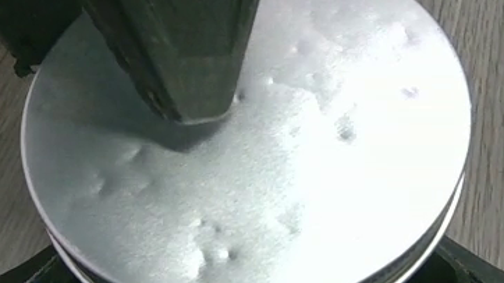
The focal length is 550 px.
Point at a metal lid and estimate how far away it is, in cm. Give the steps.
Location: (270, 209)
Endpoints: (45, 220), (463, 74)
Span in pixels = sqrt((463 - 45)^2 + (220 - 74)^2) = 443 px
True span ≈ 7.6 cm
Depth = focal length * true span / span in pixels = 550 * 7.6 / 443 = 9.4 cm
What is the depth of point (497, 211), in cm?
16.0
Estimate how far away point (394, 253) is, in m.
0.08
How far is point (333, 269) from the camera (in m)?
0.08
